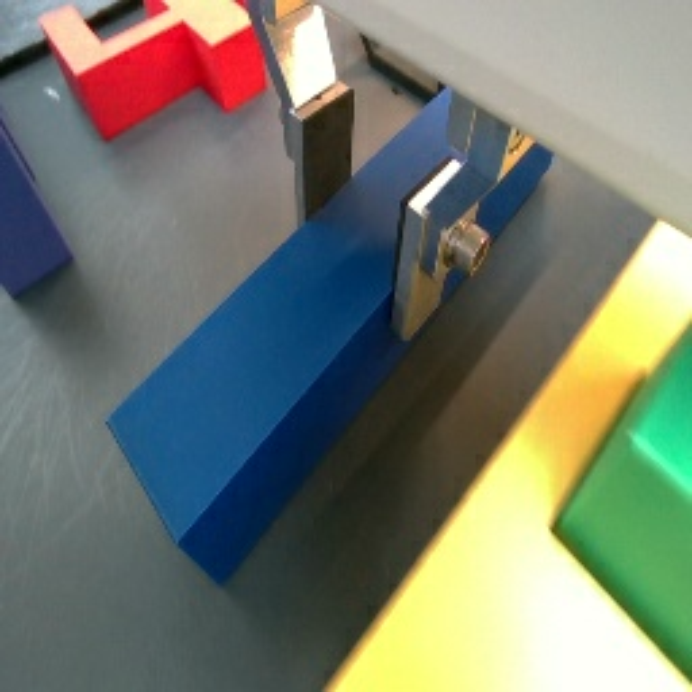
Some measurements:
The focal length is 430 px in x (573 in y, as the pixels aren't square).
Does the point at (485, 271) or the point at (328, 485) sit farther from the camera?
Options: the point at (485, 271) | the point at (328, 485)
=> the point at (485, 271)
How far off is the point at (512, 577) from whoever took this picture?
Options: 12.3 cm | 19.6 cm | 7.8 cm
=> 7.8 cm
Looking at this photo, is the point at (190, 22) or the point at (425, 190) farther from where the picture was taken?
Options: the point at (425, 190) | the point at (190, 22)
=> the point at (190, 22)
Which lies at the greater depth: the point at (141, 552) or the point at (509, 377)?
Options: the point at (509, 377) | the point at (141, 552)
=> the point at (509, 377)
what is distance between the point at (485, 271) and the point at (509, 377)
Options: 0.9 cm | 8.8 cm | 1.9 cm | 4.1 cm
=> 4.1 cm
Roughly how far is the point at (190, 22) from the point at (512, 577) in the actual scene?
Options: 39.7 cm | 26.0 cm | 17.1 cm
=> 26.0 cm
